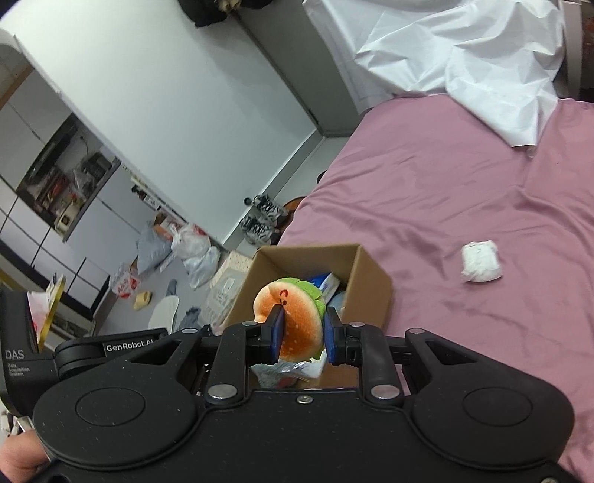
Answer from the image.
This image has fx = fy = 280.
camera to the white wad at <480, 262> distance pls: 23.4cm, roughly.
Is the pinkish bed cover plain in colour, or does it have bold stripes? It is a plain pinkish-mauve with no bold stripes.
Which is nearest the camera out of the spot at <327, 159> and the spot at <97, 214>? The spot at <327, 159>, it seems.
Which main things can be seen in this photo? A black gripper, an orange-and-green soft-looking object, a cardboard box, a bed, plastic bags and shoes
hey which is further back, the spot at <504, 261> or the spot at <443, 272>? The spot at <443, 272>.
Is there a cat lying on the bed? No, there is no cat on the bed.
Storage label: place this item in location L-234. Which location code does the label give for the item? L-234
